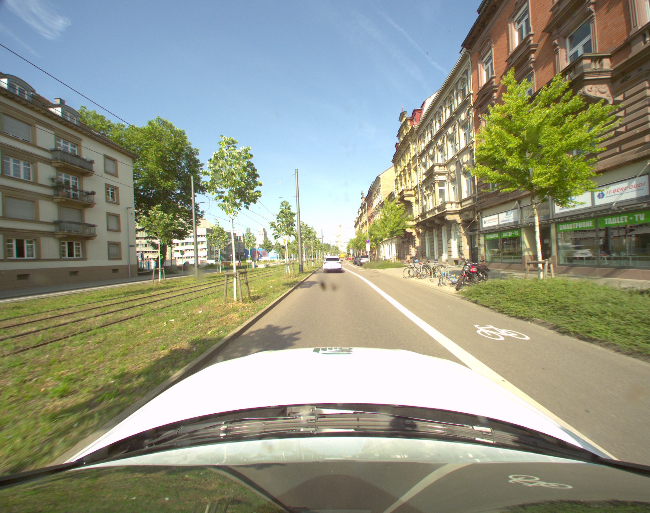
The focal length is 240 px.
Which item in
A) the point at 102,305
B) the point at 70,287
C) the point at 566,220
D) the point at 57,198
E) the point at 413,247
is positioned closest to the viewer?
the point at 102,305

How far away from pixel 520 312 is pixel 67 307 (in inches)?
587

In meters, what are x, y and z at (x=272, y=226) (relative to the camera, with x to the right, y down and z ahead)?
(-4.19, -2.06, 17.90)

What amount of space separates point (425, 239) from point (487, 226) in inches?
483

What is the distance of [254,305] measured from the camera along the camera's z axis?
24.6 feet

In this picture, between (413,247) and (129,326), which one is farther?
(413,247)

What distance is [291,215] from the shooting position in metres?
18.6

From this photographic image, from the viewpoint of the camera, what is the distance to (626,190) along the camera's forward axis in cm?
896

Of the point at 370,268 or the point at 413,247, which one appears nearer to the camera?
the point at 370,268

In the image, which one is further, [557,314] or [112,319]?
[112,319]

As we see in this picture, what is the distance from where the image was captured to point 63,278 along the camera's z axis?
2205 cm

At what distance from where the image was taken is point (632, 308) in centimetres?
422

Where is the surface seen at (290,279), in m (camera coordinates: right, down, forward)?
(-2.60, 1.60, 16.18)

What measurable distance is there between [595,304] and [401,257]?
118 ft

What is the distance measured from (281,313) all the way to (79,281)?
28281mm

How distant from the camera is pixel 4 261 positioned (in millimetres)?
18147

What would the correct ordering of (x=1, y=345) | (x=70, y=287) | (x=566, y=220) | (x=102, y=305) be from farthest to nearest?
1. (x=70, y=287)
2. (x=566, y=220)
3. (x=102, y=305)
4. (x=1, y=345)

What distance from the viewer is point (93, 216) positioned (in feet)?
82.3

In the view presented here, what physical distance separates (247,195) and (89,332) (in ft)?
17.9

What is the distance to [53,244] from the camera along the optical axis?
21.4m

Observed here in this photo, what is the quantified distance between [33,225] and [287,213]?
70.6ft

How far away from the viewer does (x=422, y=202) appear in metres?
29.8

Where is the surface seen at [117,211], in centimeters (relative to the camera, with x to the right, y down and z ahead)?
(-2432, -496, 2785)
